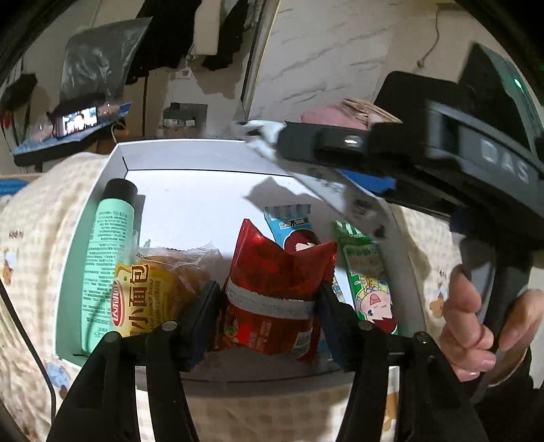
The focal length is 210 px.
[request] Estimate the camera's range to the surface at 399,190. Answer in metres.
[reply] about 0.111 metres
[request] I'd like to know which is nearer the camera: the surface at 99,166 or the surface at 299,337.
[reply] the surface at 299,337
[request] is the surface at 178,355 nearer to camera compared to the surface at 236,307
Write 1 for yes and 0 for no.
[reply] 1
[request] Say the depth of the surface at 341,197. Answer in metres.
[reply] about 0.091 metres
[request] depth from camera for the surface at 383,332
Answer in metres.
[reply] about 0.066 metres
